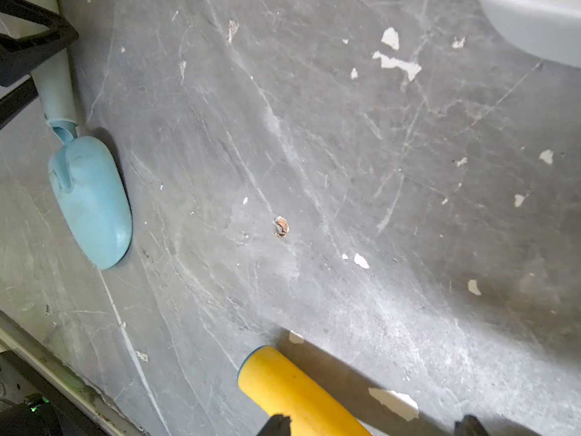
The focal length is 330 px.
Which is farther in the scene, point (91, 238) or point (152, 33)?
point (91, 238)

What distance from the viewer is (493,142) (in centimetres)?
12.1

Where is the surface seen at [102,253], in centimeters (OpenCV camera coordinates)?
(-13.4, 2.7, 28.3)

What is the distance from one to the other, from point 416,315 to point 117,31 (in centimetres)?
26.2

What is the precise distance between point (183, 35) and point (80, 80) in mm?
115

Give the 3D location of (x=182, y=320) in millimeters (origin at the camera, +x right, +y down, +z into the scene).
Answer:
(-71, 67, 246)

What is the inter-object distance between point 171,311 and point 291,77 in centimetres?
16.9

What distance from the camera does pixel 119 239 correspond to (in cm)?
27.2

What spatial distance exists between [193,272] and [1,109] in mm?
167

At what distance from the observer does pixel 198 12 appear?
218 mm

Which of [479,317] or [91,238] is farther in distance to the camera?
[91,238]

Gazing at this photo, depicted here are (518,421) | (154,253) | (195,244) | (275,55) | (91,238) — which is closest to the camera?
(518,421)

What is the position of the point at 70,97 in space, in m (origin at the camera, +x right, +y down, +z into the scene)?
(-0.153, -0.079, 0.291)

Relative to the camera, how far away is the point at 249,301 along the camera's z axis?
0.207 m

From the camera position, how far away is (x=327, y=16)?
0.544 feet

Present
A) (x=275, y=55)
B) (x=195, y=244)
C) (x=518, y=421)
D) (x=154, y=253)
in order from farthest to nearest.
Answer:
(x=154, y=253)
(x=195, y=244)
(x=275, y=55)
(x=518, y=421)

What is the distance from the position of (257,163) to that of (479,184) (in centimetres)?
11.9

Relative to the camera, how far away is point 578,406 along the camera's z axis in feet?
0.340

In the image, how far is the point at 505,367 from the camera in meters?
0.120

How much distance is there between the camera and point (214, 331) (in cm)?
22.7

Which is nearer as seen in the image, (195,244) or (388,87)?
(388,87)

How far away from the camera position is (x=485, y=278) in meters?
0.124
